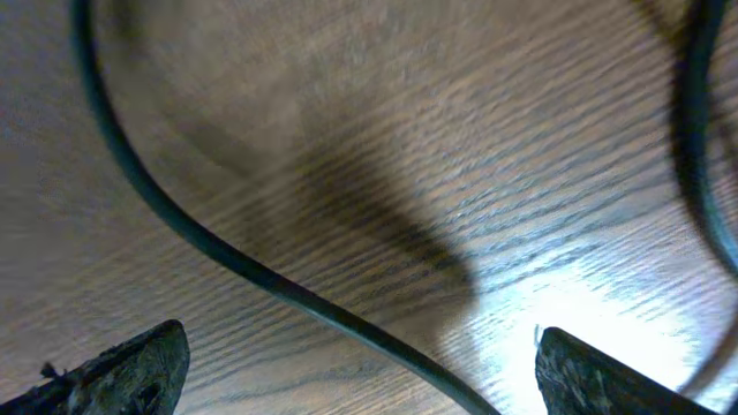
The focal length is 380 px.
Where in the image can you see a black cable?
[231,259]

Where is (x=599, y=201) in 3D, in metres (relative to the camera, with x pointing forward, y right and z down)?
(0.114, 0.072, -0.002)

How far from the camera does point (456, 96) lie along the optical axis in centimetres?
11.1

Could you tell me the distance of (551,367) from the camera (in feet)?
0.287

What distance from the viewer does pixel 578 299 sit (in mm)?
116

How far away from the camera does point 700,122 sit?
112 mm

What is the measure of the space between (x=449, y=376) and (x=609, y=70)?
0.345ft

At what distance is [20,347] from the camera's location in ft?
0.378

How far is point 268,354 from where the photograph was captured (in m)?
0.116

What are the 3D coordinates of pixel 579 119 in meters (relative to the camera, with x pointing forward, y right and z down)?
(0.112, 0.064, -0.026)

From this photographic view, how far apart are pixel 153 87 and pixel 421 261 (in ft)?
0.312

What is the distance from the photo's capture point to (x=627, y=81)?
0.365 ft

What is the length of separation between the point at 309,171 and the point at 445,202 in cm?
4.2

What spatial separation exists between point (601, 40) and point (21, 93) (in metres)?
0.172

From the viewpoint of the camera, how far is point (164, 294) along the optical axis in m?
0.115
